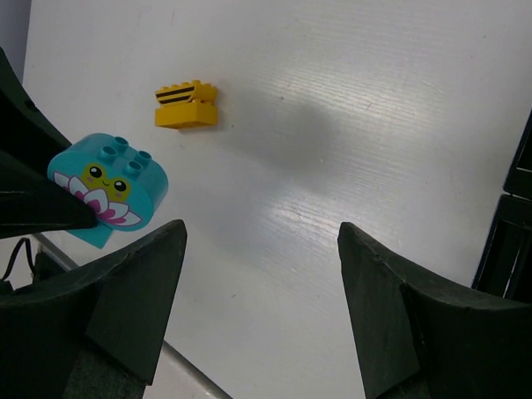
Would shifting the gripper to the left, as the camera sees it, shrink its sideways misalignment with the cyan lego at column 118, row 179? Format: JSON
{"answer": "yes"}
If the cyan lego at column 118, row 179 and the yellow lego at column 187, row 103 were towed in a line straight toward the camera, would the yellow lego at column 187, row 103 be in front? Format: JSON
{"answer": "no"}
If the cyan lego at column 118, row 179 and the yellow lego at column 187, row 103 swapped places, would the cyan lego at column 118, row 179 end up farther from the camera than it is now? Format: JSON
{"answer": "yes"}
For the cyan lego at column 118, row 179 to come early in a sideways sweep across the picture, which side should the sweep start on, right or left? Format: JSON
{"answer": "left"}
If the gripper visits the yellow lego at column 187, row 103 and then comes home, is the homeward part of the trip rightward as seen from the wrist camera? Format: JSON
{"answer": "yes"}
